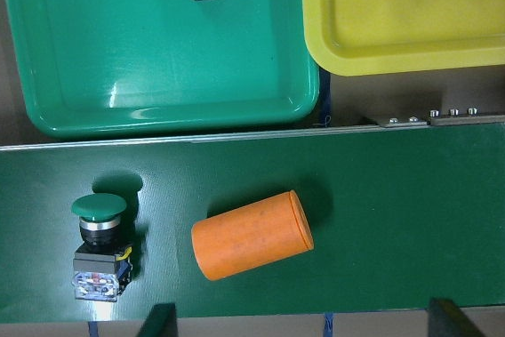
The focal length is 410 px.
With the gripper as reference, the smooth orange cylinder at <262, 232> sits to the left.
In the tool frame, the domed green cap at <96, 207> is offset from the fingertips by 143 mm left, 5 mm up and 154 mm forward.
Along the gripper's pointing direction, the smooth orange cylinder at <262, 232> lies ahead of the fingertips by 131 mm.
